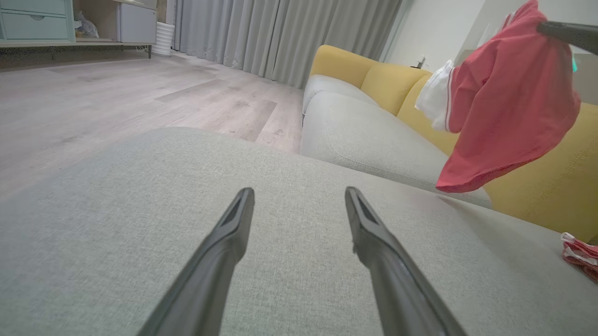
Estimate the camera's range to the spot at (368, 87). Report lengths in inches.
Maybe 91.1 in.
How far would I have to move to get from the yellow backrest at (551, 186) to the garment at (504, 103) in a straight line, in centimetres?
Roughly 52.1 cm in a straight line.
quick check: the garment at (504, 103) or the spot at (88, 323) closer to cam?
That's the spot at (88, 323).
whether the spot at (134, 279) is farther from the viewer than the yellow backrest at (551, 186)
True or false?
False.
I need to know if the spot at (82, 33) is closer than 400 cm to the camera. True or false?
True.
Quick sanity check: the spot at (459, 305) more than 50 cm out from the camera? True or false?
False.
